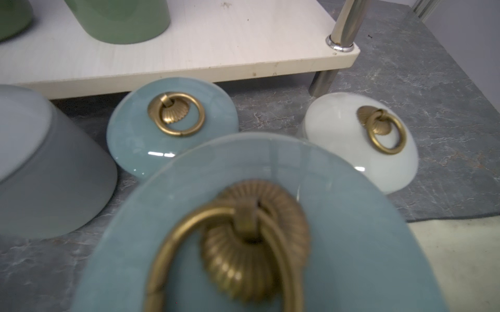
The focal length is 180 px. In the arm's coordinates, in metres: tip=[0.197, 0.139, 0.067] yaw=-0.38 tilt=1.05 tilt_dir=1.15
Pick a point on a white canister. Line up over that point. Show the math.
White canister: at (382, 155)
Spot straight below the gripper: (247, 259)
Error right in the image ≈ 0.071 m
Error up in the image ≈ 0.042 m
Image right, in the arm's axes = (cos(yaw), sin(yaw)) = (cos(-0.38), sin(-0.38)) = (0.929, -0.371)
Image up, in the arm's axes = (-sin(yaw), cos(yaw)) = (0.371, 0.929)
Move = error right × image right + error up × image up = 0.071 × (0.929, -0.371) + 0.042 × (0.371, 0.929) = (0.082, 0.013) m
Goal = tip + move = (0.197, 0.139) + (0.082, 0.013) = (0.279, 0.152) m
Distance to move = √(0.082² + 0.013²) = 0.083 m
Lined up already (within 0.02 m)? 0.083 ≥ 0.02, so no
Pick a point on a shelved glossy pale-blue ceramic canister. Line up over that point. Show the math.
Shelved glossy pale-blue ceramic canister: at (164, 109)
Spot straight below the gripper: (247, 259)
Error right in the image ≈ -0.049 m
Error up in the image ≈ 0.059 m
Image right, in the arm's axes = (cos(yaw), sin(yaw)) = (cos(-0.38), sin(-0.38)) = (0.929, -0.371)
Image up, in the arm's axes = (-sin(yaw), cos(yaw)) = (0.371, 0.929)
Move = error right × image right + error up × image up = -0.049 × (0.929, -0.371) + 0.059 × (0.371, 0.929) = (-0.024, 0.073) m
Goal = tip + move = (0.197, 0.139) + (-0.024, 0.073) = (0.173, 0.212) m
Distance to move = √((-0.024)² + 0.073²) = 0.077 m
Lined up already (within 0.02 m)? 0.077 ≥ 0.02, so no
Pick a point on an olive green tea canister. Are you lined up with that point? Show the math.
Olive green tea canister: at (122, 22)
Spot straight below the gripper: (247, 259)
Error right in the image ≈ -0.109 m
Error up in the image ≈ 0.150 m
Image right, in the arm's axes = (cos(yaw), sin(yaw)) = (cos(-0.38), sin(-0.38)) = (0.929, -0.371)
Image up, in the arm's axes = (-sin(yaw), cos(yaw)) = (0.371, 0.929)
Move = error right × image right + error up × image up = -0.109 × (0.929, -0.371) + 0.150 × (0.371, 0.929) = (-0.046, 0.180) m
Goal = tip + move = (0.197, 0.139) + (-0.046, 0.180) = (0.151, 0.319) m
Distance to move = √((-0.046)² + 0.180²) = 0.186 m
Lined up (within 0.02 m)? 0.186 ≥ 0.02, so no
